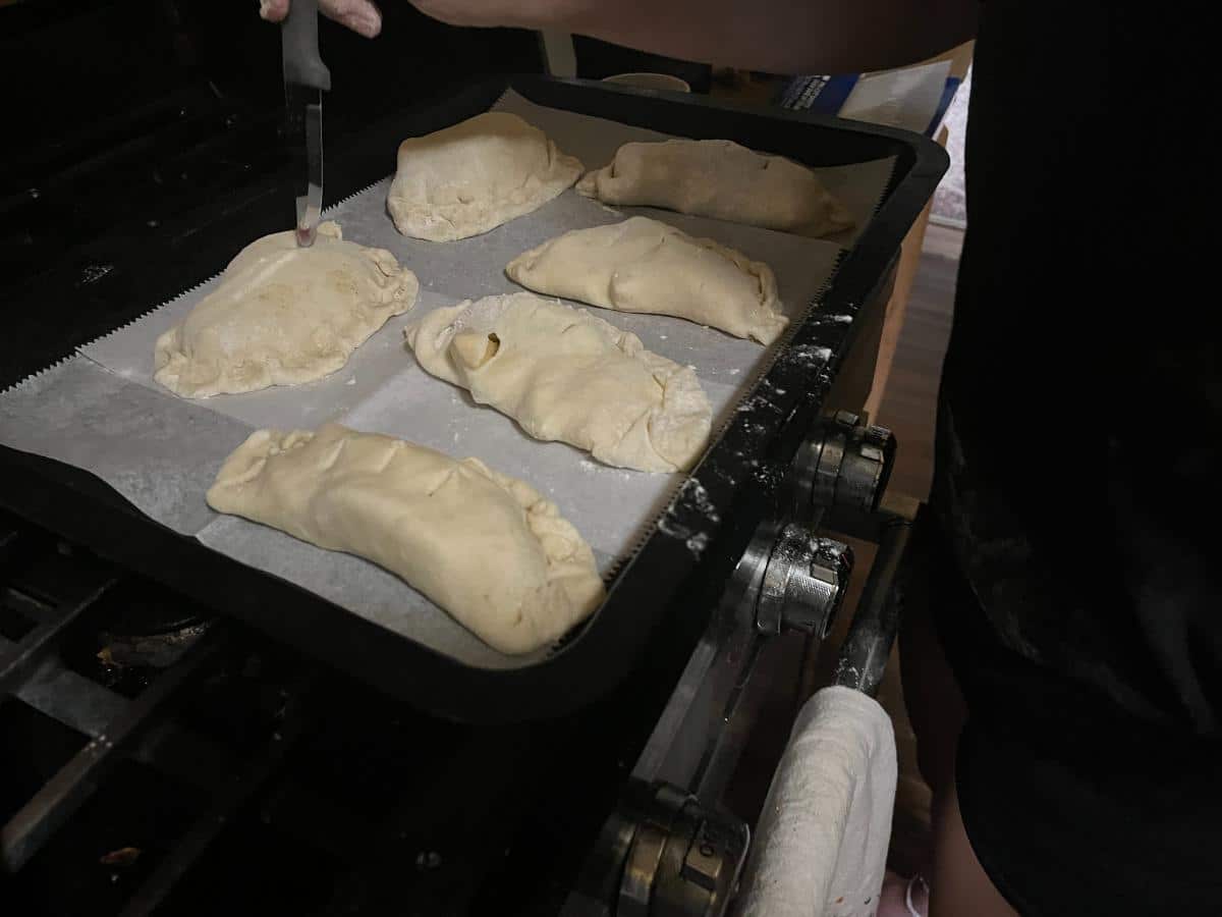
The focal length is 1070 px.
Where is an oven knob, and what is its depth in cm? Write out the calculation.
Pixel: (802, 582)
Edge pixels: (778, 634), (823, 538)
Apparent size = sqrt((823 - 778)^2 + (634 - 538)^2) = 106 px
True size ≈ 4.7 cm
Distance from the camera = focal length * true size / apparent size = 1070 * 4.7 / 106 = 47.4 cm
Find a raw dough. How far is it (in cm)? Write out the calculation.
Pixel: (421, 526)
Edge pixels: (233, 452), (600, 599)
Apparent size = sqrt((600 - 233)^2 + (599 - 452)^2) = 395 px
True size ≈ 16.2 cm
Distance from the camera = focal length * true size / apparent size = 1070 * 16.2 / 395 = 43.9 cm
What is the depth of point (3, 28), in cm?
52.6
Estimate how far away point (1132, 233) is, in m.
0.371
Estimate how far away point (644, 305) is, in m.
0.576
